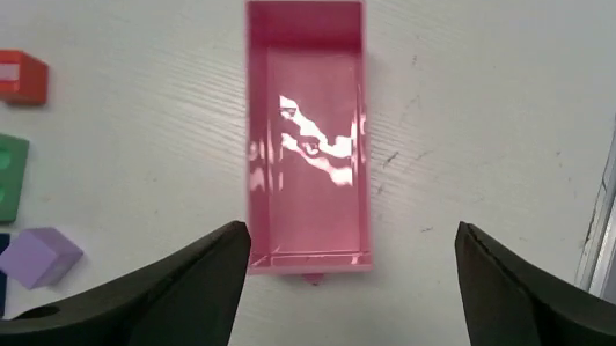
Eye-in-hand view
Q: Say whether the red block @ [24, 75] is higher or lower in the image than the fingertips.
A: higher
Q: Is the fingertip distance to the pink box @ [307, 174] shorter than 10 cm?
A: no
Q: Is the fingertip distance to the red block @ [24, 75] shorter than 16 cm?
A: no
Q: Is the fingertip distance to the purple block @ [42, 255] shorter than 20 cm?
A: no
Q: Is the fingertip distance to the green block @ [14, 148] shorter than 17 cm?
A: no
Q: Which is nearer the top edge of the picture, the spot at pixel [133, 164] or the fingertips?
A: the spot at pixel [133, 164]
